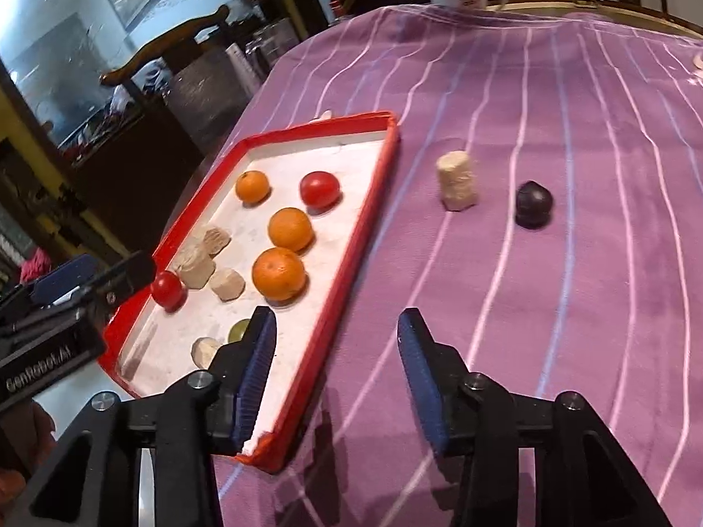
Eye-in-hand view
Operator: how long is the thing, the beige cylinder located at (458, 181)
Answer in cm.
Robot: 4.1 centimeters
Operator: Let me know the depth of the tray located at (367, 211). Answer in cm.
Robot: 22.3 centimeters
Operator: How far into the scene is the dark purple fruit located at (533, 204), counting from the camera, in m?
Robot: 0.182 meters
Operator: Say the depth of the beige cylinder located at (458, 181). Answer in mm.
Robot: 212 millimeters
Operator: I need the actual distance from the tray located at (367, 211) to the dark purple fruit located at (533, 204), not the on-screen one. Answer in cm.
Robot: 10.9 centimeters
